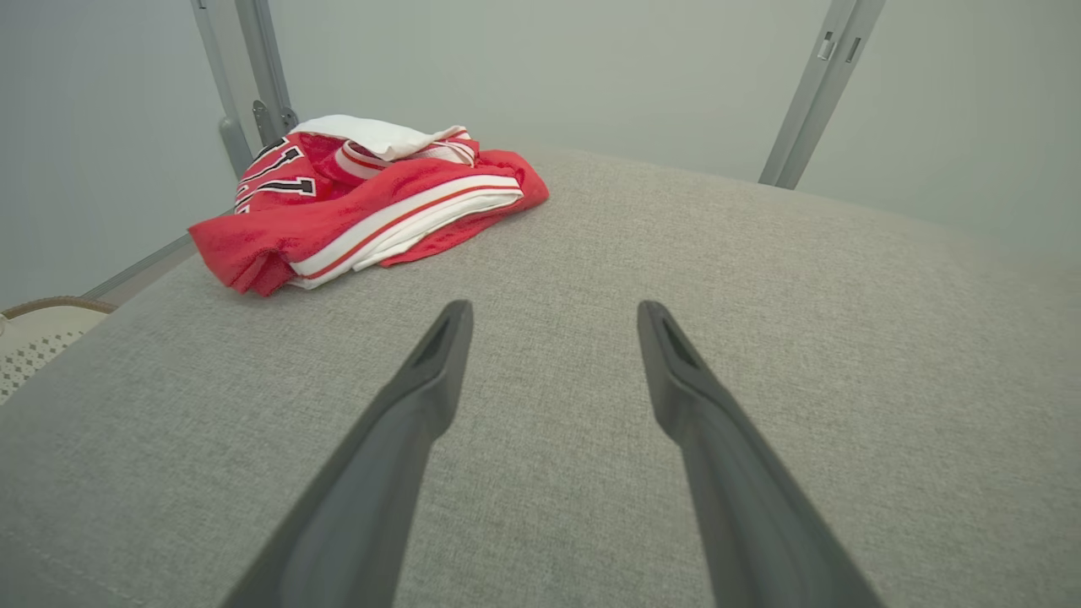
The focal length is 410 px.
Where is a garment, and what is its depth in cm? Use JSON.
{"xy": [347, 205], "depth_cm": 25.1}
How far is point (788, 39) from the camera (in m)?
0.611
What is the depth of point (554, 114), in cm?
75.3
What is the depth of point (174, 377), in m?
0.200
